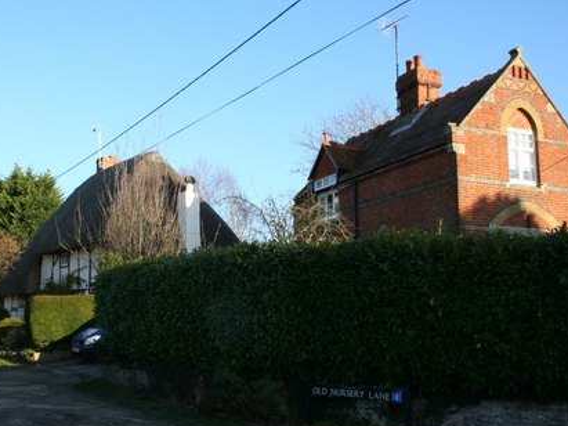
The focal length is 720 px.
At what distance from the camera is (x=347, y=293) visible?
11652 mm

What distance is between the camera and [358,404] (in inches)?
457

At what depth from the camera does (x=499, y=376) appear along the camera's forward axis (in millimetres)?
10327

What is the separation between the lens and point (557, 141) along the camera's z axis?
78.4ft

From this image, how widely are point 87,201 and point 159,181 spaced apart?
9.75 m

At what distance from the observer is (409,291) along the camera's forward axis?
36.3ft

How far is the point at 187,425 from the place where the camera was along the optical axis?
12.9 m

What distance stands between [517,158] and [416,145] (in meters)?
3.10

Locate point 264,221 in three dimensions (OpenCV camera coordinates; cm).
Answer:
(-58, 27, 2150)

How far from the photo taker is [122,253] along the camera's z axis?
2411 centimetres

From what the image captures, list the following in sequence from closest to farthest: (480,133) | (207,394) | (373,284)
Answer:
(373,284) < (207,394) < (480,133)

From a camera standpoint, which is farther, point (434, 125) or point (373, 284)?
point (434, 125)

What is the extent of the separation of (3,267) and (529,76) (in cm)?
3594

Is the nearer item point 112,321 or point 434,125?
point 112,321

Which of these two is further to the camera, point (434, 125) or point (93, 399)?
point (434, 125)

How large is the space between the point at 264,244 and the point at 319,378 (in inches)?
106

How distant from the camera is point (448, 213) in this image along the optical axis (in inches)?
857

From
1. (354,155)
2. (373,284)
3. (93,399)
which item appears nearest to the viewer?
(373,284)

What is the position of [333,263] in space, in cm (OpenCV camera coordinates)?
(81, 83, 1190)

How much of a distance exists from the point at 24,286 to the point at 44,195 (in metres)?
15.4

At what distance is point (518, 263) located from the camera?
10.5 m

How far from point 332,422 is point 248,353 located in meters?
2.05

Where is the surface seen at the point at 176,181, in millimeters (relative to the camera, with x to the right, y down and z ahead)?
(-4508, -1300, 29960)
